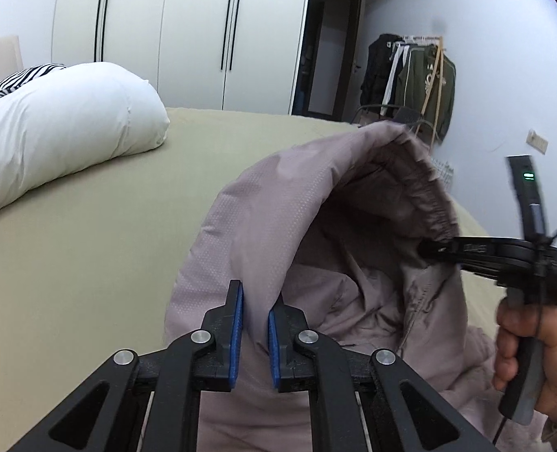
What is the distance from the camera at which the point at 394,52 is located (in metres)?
1.646

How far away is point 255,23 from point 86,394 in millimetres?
1925

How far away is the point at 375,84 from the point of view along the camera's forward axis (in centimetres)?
196.1

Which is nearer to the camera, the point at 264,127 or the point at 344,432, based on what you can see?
the point at 344,432

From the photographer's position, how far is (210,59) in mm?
1423

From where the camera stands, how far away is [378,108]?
6.524 feet

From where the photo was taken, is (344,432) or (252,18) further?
(252,18)

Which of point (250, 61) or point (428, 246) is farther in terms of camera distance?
point (250, 61)

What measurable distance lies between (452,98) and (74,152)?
2402mm

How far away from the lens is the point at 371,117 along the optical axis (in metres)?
2.121

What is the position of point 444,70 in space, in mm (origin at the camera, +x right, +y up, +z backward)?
(1384, 1252, -1433)

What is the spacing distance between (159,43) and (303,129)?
1.225 metres

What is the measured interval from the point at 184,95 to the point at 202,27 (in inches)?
21.00

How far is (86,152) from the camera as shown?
40.7 centimetres

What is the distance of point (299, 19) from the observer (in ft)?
4.425

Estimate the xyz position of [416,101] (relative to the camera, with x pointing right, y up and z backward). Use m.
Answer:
(1.140, 1.000, -1.642)

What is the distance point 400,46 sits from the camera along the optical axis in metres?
1.563
